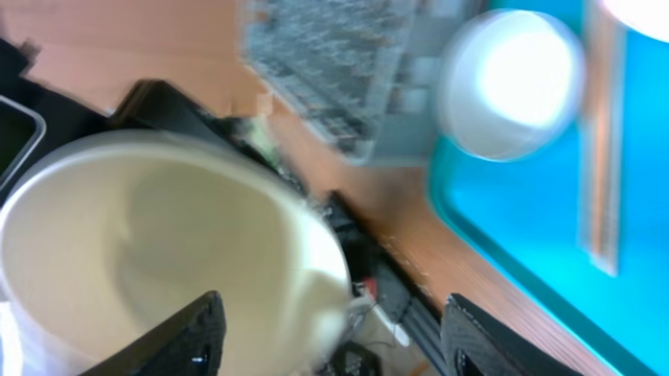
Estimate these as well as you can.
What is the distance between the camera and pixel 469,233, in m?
It's about 0.368 meters away.
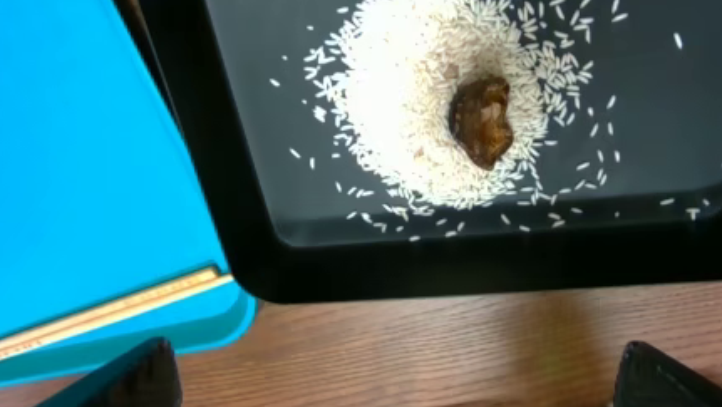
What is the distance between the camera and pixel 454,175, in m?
It's about 0.288 meters away.
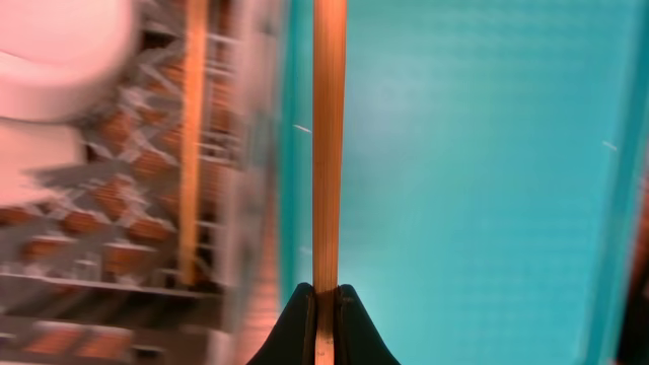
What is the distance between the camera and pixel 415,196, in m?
It's about 0.285 meters away.
